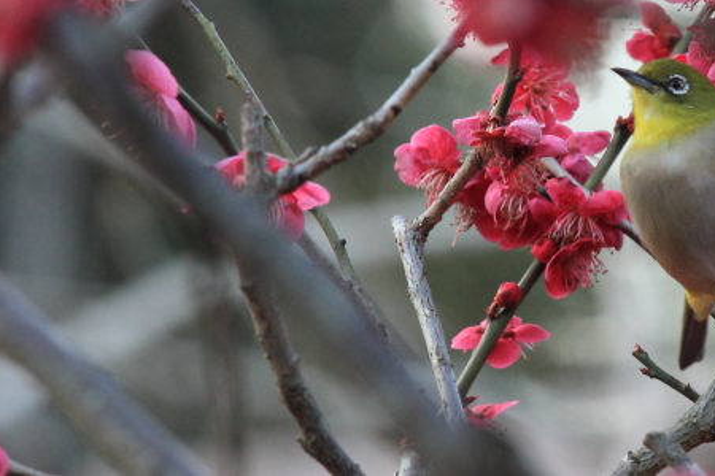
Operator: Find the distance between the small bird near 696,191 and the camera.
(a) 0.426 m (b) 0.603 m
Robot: (b)
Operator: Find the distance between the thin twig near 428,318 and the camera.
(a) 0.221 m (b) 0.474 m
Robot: (b)
